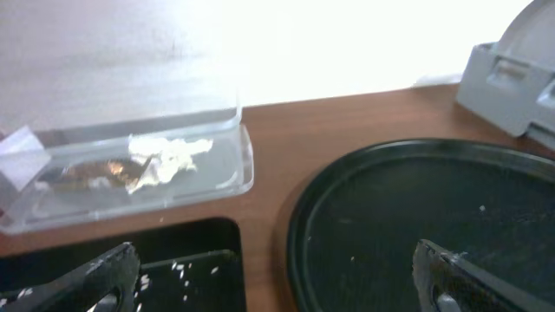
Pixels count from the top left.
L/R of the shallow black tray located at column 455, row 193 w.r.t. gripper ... Right
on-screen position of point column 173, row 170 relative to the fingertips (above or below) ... Above
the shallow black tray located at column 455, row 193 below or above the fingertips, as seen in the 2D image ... Above
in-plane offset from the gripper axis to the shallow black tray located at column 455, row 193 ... Right: 0.211 m, then down: 0.114 m
